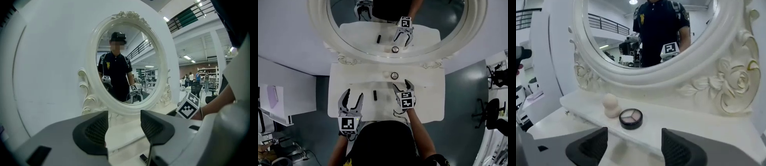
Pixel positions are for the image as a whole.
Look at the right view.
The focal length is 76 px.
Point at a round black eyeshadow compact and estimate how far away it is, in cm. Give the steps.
Location: (632, 118)
Endpoints: (619, 119), (642, 119)
Apparent size = 642 − 619 = 23 px
Real size ≈ 4.7 cm
Depth = focal length × real size / apparent size = 76 × 4.7 / 23 = 15.5 cm
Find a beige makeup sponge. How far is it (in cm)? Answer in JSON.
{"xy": [610, 105], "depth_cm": 16.5}
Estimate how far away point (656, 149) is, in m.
0.106
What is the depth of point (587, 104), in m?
0.241
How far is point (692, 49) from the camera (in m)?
0.107
